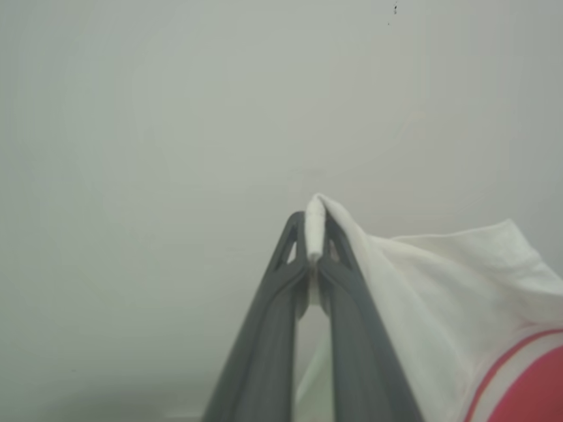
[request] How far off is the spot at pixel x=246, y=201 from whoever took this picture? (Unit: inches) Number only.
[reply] 19.1
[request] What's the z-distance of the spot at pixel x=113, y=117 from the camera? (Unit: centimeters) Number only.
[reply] 46.2
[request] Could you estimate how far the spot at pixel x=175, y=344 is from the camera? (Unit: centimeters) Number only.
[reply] 57.7
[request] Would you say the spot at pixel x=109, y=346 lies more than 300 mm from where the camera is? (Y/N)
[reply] Y
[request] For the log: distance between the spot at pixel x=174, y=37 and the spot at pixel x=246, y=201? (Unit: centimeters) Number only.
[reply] 23.3
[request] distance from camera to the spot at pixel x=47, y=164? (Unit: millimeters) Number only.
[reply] 494
